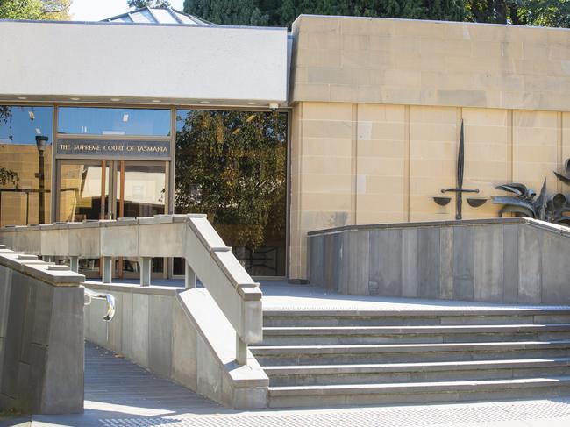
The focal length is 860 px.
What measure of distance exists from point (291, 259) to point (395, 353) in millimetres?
9094

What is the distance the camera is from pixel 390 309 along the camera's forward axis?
9836 millimetres

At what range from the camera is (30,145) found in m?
18.3

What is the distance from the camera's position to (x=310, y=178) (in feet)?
57.9

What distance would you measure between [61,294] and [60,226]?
5725 millimetres

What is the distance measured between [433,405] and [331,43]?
10756 mm

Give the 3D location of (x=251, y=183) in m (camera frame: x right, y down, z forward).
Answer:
(-0.72, -0.64, 18.48)

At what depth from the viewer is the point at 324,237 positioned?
1571 centimetres

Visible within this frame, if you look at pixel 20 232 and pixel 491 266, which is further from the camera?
pixel 20 232

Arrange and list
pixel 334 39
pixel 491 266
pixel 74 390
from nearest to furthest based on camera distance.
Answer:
1. pixel 74 390
2. pixel 491 266
3. pixel 334 39

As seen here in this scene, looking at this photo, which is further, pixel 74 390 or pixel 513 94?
pixel 513 94

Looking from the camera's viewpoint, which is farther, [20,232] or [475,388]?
[20,232]

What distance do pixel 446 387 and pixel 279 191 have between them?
10.5m

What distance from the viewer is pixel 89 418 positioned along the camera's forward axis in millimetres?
6992

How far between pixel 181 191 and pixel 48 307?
1109cm

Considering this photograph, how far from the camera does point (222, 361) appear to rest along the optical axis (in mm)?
7875

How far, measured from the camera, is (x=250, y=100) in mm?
17625

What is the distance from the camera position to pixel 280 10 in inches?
1340

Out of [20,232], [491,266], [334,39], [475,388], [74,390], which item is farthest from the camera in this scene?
[334,39]

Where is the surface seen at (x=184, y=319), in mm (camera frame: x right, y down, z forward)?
(-1034, 1093, 8883)

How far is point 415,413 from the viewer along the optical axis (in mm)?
7770

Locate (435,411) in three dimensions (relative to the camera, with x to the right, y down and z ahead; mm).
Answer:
(1376, 1814, 7895)

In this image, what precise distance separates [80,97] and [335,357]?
1067 centimetres
